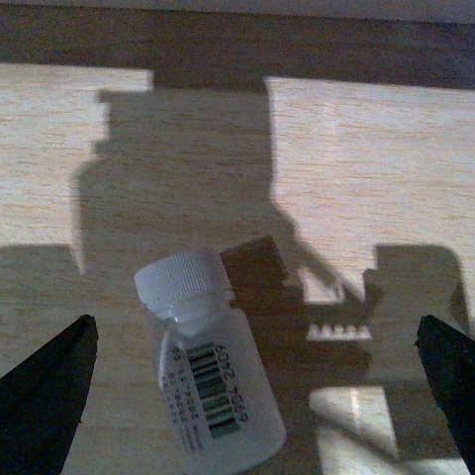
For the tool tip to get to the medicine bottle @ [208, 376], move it 1.1 centimeters to the left, 0.7 centimeters down and 0.8 centimeters back.
